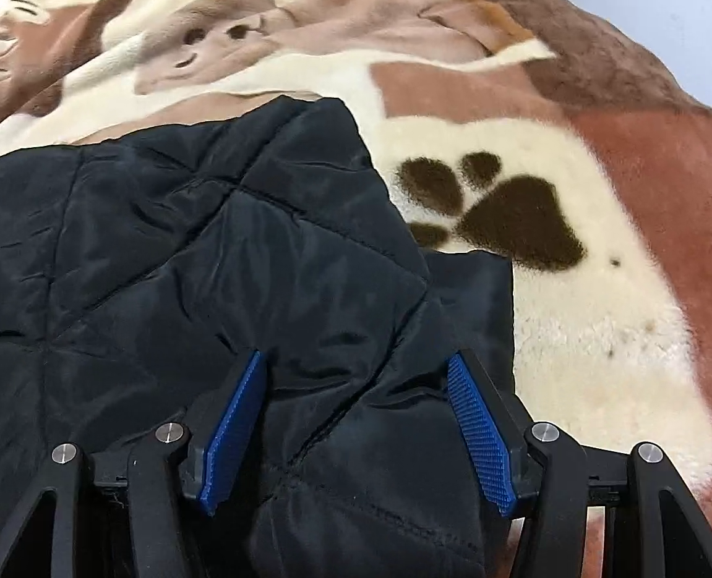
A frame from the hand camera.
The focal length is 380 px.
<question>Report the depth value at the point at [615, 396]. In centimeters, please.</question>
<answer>Roughly 13.8 centimeters.</answer>
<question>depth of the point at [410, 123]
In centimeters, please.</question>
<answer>Roughly 25.7 centimeters.</answer>
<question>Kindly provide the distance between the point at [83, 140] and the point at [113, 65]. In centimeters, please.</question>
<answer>Roughly 17.7 centimeters.</answer>
